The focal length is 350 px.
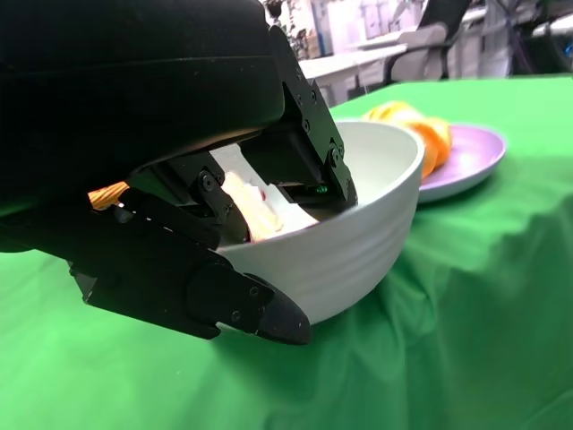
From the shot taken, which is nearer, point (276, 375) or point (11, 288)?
point (276, 375)

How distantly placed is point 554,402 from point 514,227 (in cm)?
12.3

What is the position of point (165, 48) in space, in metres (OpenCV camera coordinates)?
(-0.027, -0.035, 0.073)

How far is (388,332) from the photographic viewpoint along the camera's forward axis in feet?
0.687

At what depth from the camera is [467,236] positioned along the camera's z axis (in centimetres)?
26.4

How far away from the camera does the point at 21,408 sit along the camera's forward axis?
0.215 m

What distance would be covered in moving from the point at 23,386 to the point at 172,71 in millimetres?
263

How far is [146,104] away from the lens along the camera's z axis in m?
0.071

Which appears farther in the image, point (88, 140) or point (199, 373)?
point (199, 373)

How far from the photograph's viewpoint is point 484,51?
2.199 metres

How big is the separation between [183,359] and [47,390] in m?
0.092

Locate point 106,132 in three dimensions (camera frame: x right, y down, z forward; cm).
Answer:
(-3.6, -1.6, 6.6)

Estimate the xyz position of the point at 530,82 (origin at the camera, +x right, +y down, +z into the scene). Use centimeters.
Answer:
(39.3, -22.0, 57.1)

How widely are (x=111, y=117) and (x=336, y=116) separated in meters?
0.640

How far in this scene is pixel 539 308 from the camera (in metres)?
0.247

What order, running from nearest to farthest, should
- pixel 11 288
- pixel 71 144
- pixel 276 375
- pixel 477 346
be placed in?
pixel 71 144, pixel 276 375, pixel 477 346, pixel 11 288

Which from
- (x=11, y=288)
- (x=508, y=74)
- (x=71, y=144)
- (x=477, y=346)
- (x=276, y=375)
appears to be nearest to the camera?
(x=71, y=144)

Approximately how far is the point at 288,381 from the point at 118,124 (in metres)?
0.167

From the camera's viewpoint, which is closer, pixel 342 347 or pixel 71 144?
pixel 71 144

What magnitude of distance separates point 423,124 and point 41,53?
0.311 meters

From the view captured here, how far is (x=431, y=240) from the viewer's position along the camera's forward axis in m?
0.270

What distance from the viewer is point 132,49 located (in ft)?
0.223

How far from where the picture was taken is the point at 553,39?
7.027 feet
